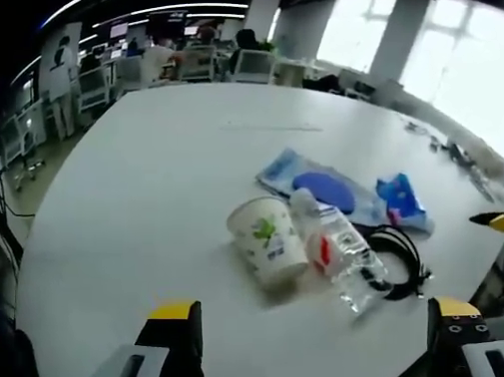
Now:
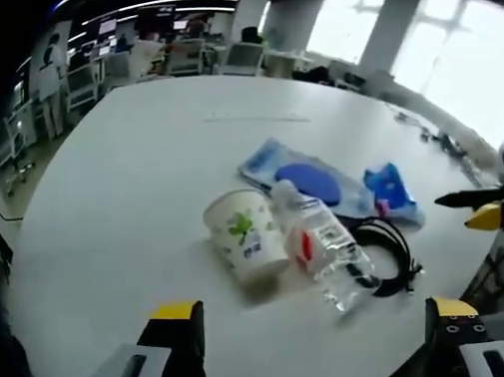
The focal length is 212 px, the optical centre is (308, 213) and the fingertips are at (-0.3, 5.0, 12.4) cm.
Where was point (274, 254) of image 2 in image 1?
[296, 258]
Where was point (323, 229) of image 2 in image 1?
[341, 235]
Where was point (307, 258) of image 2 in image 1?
[325, 262]
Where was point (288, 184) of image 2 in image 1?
[306, 192]
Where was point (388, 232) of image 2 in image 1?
[399, 240]
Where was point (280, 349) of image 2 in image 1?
[298, 348]
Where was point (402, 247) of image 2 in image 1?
[413, 254]
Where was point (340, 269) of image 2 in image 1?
[355, 273]
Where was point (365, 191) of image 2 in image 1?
[378, 200]
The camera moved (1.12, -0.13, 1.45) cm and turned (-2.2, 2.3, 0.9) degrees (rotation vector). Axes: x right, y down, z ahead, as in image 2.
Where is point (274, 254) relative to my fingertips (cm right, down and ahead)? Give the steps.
In image 1: (296, 258)
Lens distortion: small
With the camera's turn undone = (296, 258) rotated by (2.2, -2.3, -0.9) degrees = (288, 250)
Parallax in x = 288 - 274 = 14 px
Pixels from centre = 288 - 308 = -20 px
Depth = (focal length * move right - pixels from centre * move ahead) / parallax = (212 * 1.12 - (-20) * 1.45) / 14 = (237.44 - (-29)) / 14 = 266.44 / 14 = 19.0 cm
Right of the camera = (x - centre x) * depth / focal length = (274 - 308) * 19.0 / 212 = -3.0 cm
Down from the camera = (y - centre y) * depth / focal length = (254 - 213) * 19.0 / 212 = 3.7 cm
Offset = (right, down, depth) - fingertips = (-3.0, 3.7, 19.0) - (-0.3, 5.0, 12.4) = (-2.7, -1.3, 6.6) cm
Between the fingers? no
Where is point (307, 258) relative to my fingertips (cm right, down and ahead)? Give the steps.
In image 1: (325, 262)
Lens distortion: small
With the camera's turn undone = (325, 262) rotated by (2.2, -2.3, -0.9) degrees = (317, 253)
Parallax in x = 317 - 307 = 10 px
Pixels from centre = 317 - 308 = 9 px
Depth = (focal length * move right - pixels from centre * move ahead) / parallax = (212 * 1.12 - 9 * 1.45) / 10 = (237.44 - 13.05) / 10 = 224.39 / 10 = 22.4 cm
Right of the camera = (x - centre x) * depth / focal length = (307 - 308) * 22.4 / 212 = -0.1 cm
Down from the camera = (y - centre y) * depth / focal length = (258 - 213) * 22.4 / 212 = 4.8 cm
Offset = (right, down, depth) - fingertips = (-0.1, 4.8, 22.4) - (-0.3, 5.0, 12.4) = (0.2, -0.2, 10.0) cm
Between the fingers? no
